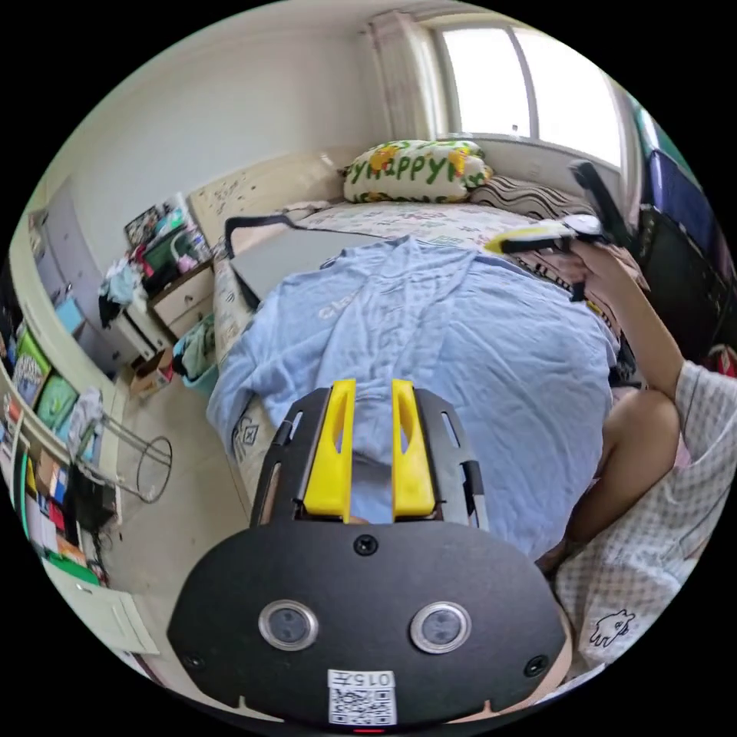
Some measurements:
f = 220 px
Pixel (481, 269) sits 46.7 centimeters from the camera.
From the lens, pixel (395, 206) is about 124.7 centimeters away.
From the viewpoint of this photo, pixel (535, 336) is 30.7 centimeters away.
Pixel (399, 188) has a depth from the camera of 130.8 centimeters.
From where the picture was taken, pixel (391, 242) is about 64.4 centimeters away.
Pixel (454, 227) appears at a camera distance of 74.9 centimeters.
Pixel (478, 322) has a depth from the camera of 34.9 centimeters.
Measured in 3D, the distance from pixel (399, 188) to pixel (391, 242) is 122.7 centimeters.
